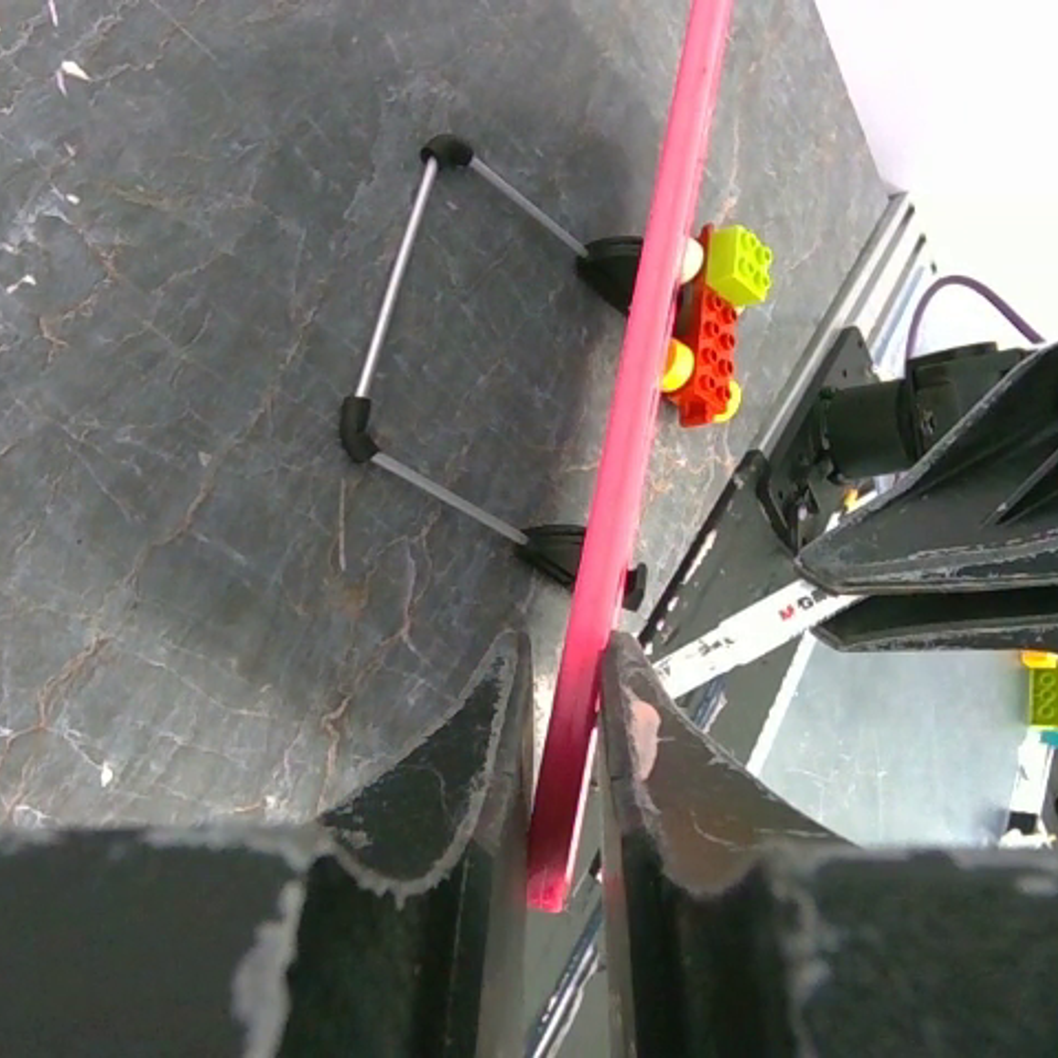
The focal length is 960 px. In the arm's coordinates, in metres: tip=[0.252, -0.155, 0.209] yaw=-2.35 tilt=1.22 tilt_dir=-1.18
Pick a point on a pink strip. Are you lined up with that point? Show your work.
Pink strip: pixel (702, 60)
Going straight down, the gripper lands at: (83, 668)
Gap right in the picture ≈ 0.020 m
Gap up in the picture ≈ 0.104 m
Picture right, in the arm's axes = (cos(yaw), sin(yaw)) = (cos(-2.35), sin(-2.35)) = (-0.703, -0.711)
Picture up, in the arm's axes = (-sin(yaw), cos(yaw)) = (0.711, -0.703)
Move = gap right × picture right + gap up × picture up = 0.020 × (-0.703, -0.711) + 0.104 × (0.711, -0.703) = (0.060, -0.087) m
Goal = tip + move = (0.252, -0.155) + (0.060, -0.087) = (0.312, -0.242) m
Distance to move = √(0.060² + (-0.087)²) = 0.106 m
Lined up (within 0.02 m)? 0.106 ≥ 0.02, so no
